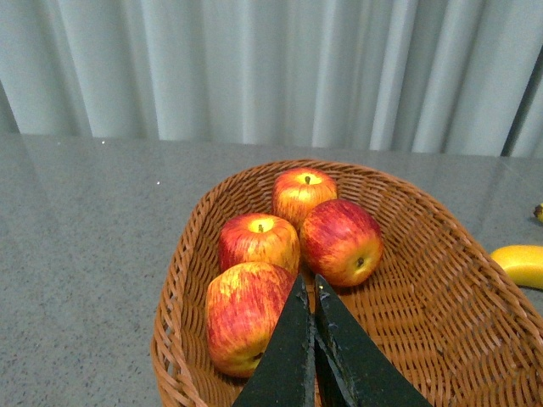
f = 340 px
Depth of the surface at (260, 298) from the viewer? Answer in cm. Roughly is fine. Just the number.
20
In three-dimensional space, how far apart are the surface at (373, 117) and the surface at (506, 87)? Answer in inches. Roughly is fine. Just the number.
9
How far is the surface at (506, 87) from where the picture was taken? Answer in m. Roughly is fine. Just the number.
0.57
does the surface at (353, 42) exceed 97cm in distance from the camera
No.
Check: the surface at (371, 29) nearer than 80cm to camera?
Yes.
